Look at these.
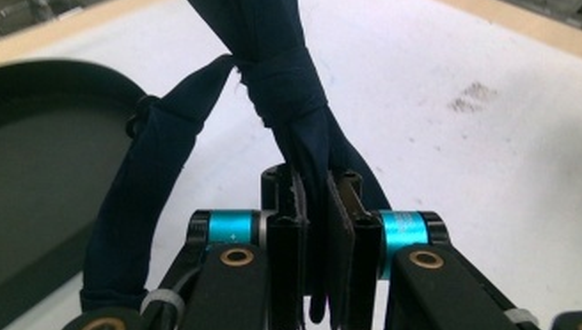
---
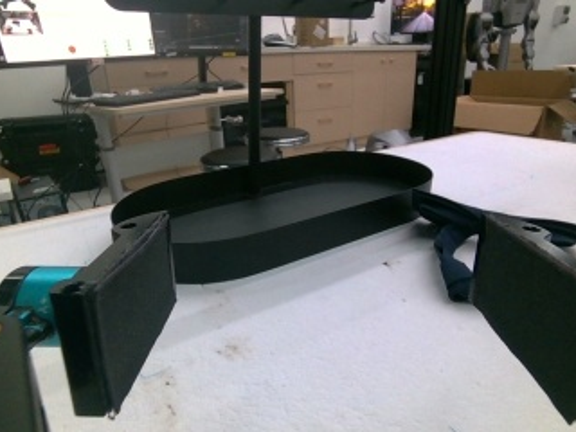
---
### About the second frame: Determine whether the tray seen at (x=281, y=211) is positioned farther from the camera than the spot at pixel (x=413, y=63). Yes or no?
No.

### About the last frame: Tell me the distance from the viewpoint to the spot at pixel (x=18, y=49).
1344 millimetres or so.

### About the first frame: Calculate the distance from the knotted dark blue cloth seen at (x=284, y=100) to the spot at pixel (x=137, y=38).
roughly 305 millimetres

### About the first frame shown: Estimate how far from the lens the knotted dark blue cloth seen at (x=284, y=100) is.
It's roughly 87 millimetres from the lens.

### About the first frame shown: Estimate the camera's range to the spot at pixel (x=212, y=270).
65 millimetres, roughly.

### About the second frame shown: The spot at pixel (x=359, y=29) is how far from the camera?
Looks like 3457 millimetres.

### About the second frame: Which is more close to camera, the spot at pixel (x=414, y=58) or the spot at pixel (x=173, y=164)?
Pretty sure it's the spot at pixel (x=173, y=164).

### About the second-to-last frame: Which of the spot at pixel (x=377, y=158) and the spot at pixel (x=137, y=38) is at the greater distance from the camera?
The spot at pixel (x=137, y=38) is farther.

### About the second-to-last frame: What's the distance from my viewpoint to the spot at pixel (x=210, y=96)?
90 millimetres.

